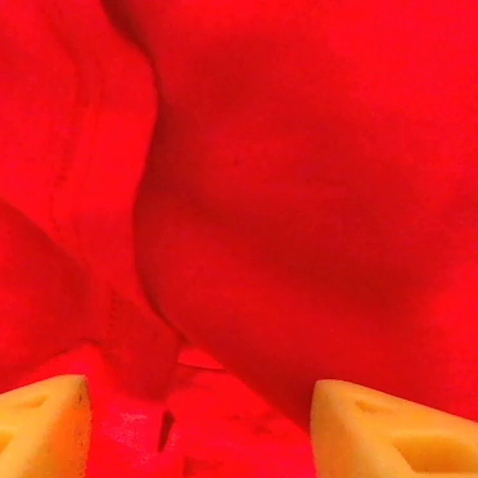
[request] Estimate the vertical offset, in the gripper frame, from the end-effector axis to the red fabric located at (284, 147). Use centimeters. A rough figure will do.
[reply] 3 cm up.
[request] Which way should the end effector shift to line up with the red fabric, left or right?
[reply] Right.
[request] Along the approach direction, how far is the red fabric past the fingertips? Use centimeters. A rough figure will do.
[reply] ~5 cm.
